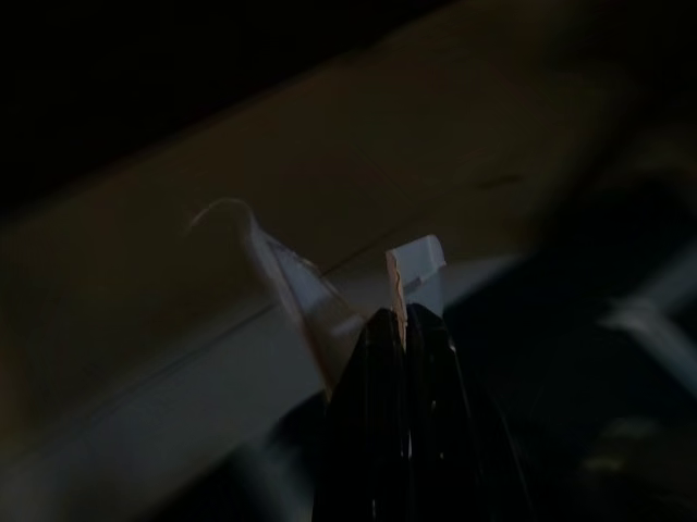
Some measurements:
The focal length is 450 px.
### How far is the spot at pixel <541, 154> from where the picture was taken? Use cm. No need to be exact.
93

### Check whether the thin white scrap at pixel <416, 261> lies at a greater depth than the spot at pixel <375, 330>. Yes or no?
yes

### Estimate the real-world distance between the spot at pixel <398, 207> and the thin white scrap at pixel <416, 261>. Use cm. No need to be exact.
76

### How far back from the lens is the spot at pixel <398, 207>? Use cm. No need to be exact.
88

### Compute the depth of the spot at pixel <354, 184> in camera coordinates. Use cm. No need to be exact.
90

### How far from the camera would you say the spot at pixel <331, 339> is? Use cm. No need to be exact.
13

